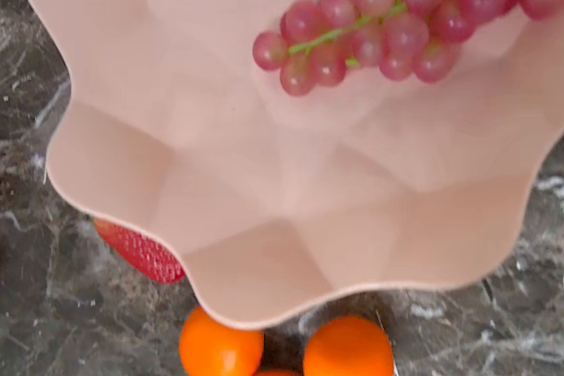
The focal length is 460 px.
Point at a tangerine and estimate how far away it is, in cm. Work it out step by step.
Position in the image: (348, 367)
Edges: (305, 353), (393, 362)
Size in the image = sqrt((393 - 305)**2 + (362 - 353)**2) = 88 px
True size ~ 4.1 cm
Depth = focal length * true size / size in the image = 460 * 4.1 / 88 = 21.4 cm
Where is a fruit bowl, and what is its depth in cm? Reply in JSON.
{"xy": [362, 185], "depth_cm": 22.4}
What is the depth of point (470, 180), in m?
0.195
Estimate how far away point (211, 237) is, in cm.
21.1
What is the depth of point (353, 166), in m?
0.229
